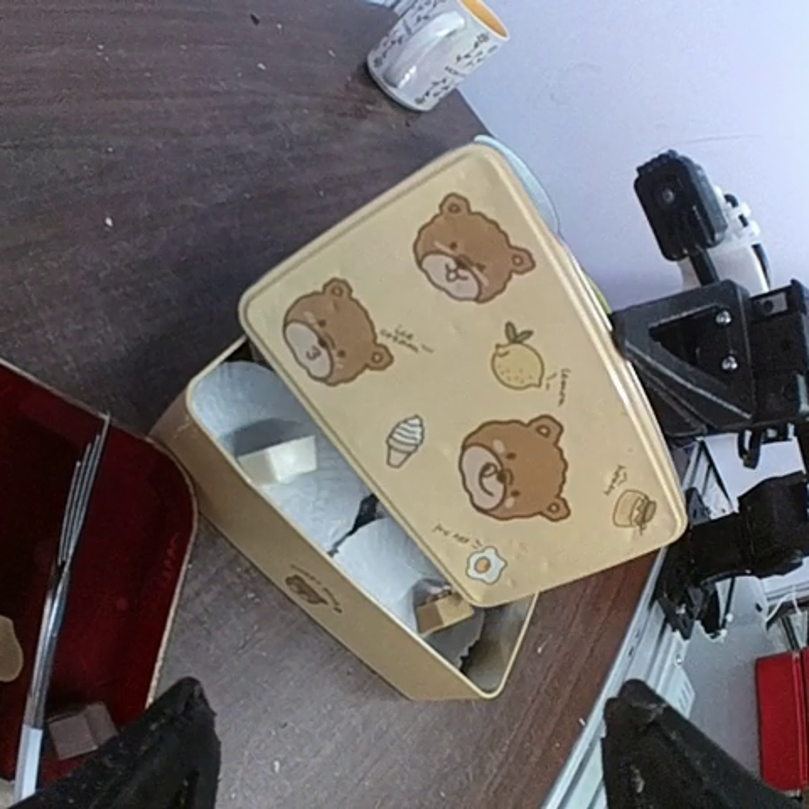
Measure how far the yellow bear-printed lid at pixel (437, 329) is from the gripper's fingertips. Give it in inches. Leave out the unit.
5.3
Measure how far the red tray at pixel (10, 439) is from the gripper's fingertips. Give it in inches. Leave out the unit.
7.2
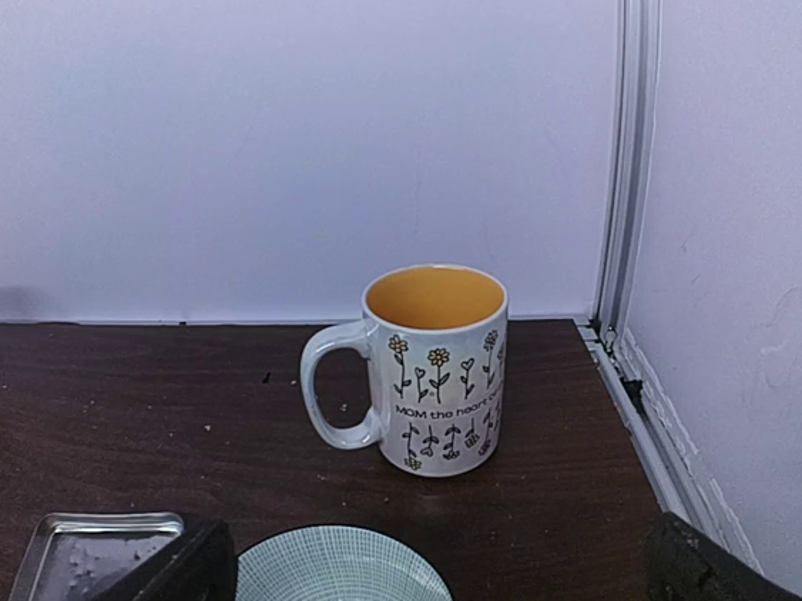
Measure how far the flowered mug at pixel (430, 410) is from the gripper's fingertips. Give it in inches. Leave out the unit.
7.1
Measure how far the teal bowl at pixel (316, 581) is from the gripper's fingertips. Give it in inches. Leave out the unit.
5.9
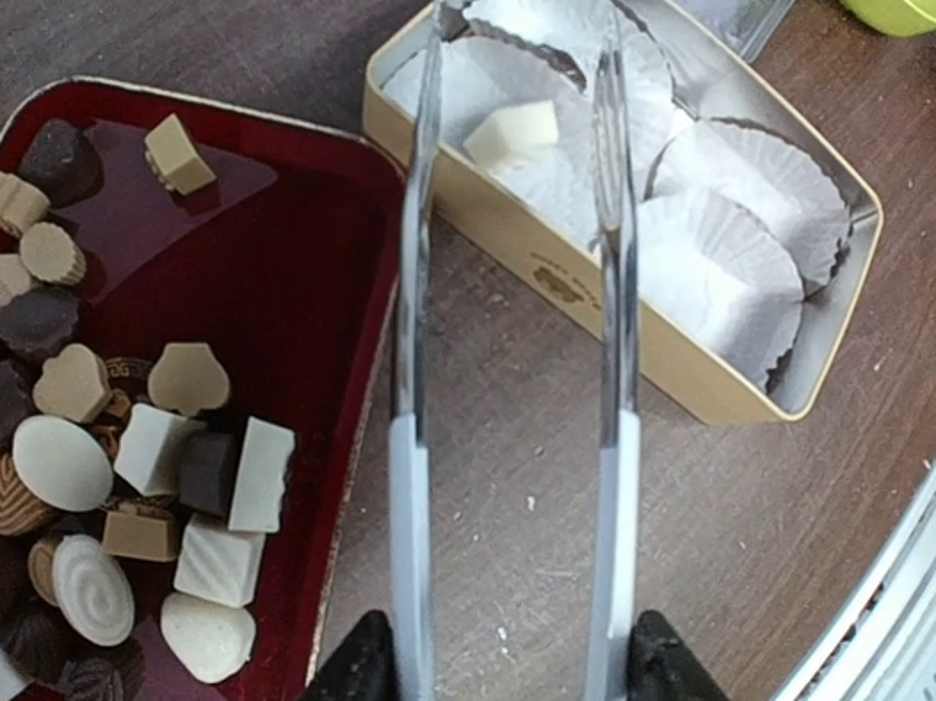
Measure how far the red tray at pixel (269, 267) is from the gripper's fingertips. Give it in inches. Leave out the unit.
6.1
